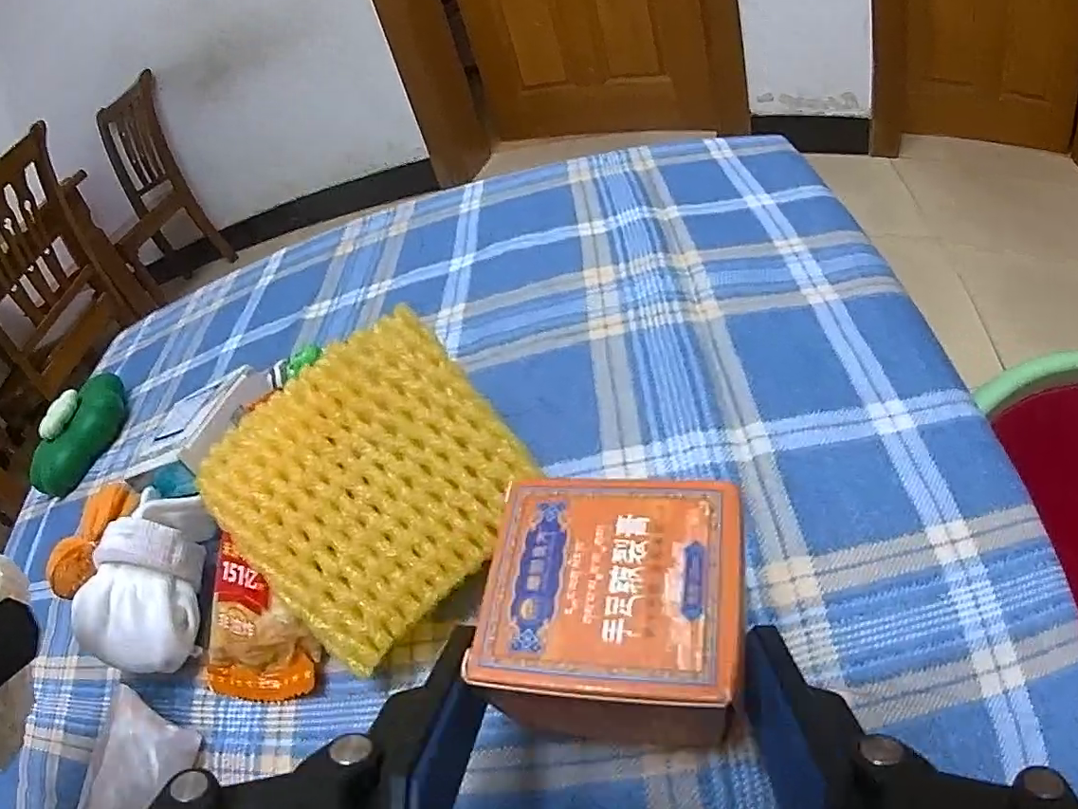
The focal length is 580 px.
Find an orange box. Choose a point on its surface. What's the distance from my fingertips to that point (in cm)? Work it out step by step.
Where the fingertips would meet: at (617, 651), depth ≈ 12.9 cm
Orange box: at (612, 596), depth ≈ 10.4 cm
Forward = object depth − fingertip depth = 10.4 − 12.9 = -2.5 cm
Right of the fingertips ≈ -0.1 cm
Down from the fingertips ≈ -1.8 cm
Straight-line distance = √(forward² + right² + down²) = √((-2.5)² + (-0.1)² + (-1.8)²) = 3.1 cm
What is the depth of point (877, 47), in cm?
110.9
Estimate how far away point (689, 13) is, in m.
1.265
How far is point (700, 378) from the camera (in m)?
0.191
